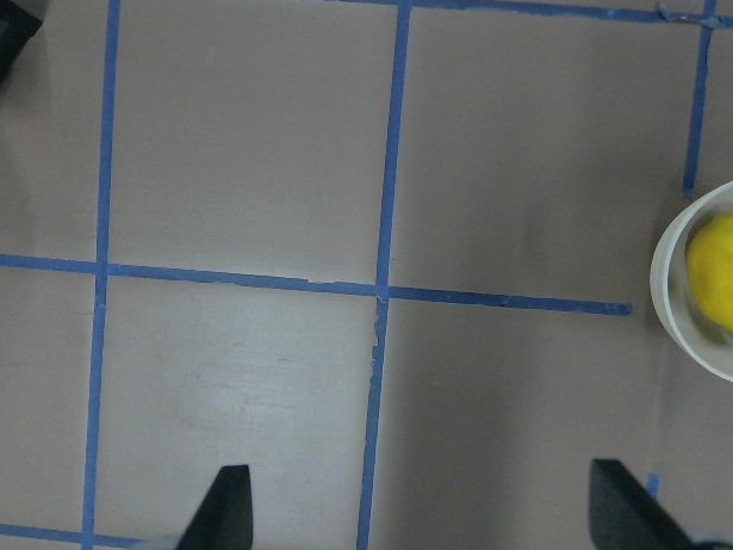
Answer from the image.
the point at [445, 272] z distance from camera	46.1cm.
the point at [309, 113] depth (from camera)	45.9cm.
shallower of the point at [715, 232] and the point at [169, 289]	The point at [715, 232].
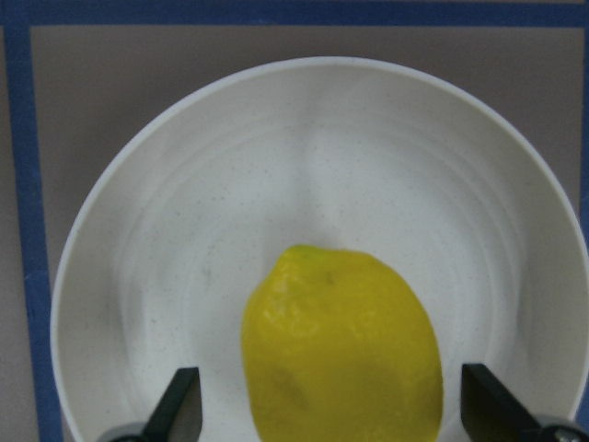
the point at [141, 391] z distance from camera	17.0cm.
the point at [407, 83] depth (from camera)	15.2cm.
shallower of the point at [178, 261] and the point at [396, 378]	The point at [396, 378].
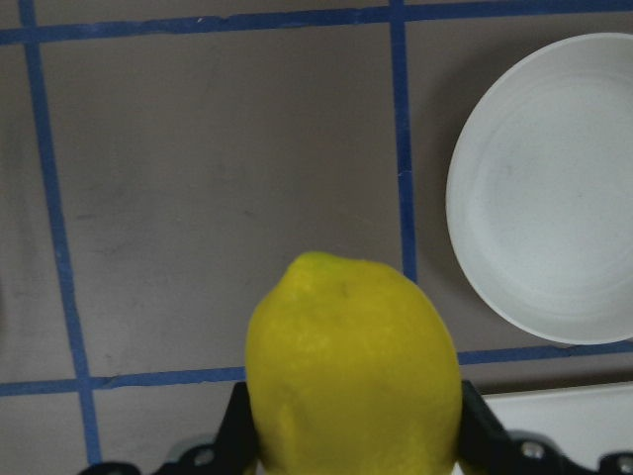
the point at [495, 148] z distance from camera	30.8cm.
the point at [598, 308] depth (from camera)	32.3cm.
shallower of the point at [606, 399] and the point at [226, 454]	The point at [226, 454].
